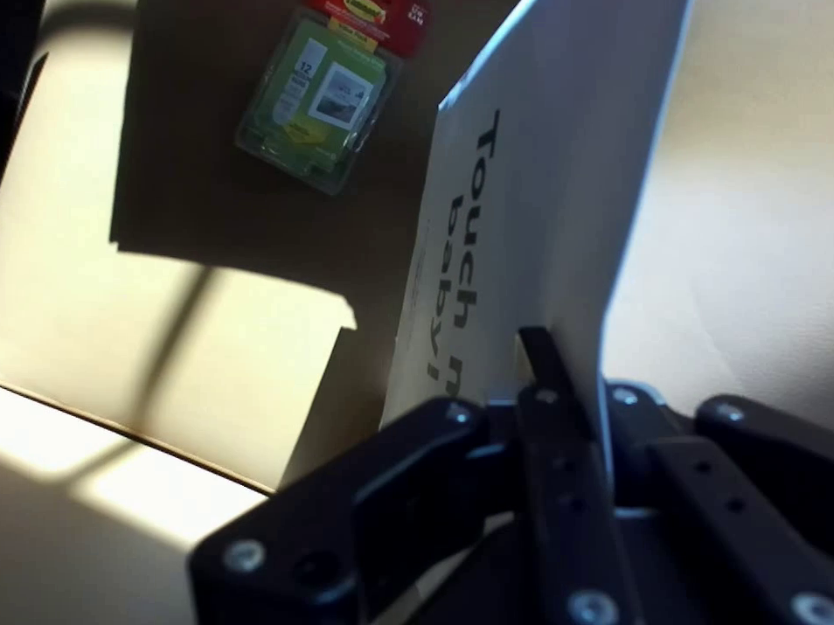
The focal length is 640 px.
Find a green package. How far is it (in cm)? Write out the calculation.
Location: (312, 107)
Endpoints: (283, 168), (348, 39)
Span in the image = √((348 − 283)² + (168 − 39)²) = 144 px
True span ≈ 11.8 cm
Depth = focal length × true span / span in the image = 640 × 11.8 / 144 = 52.4 cm
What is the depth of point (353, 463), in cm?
10.6
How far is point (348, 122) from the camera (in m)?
0.532
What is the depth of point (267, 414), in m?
0.608
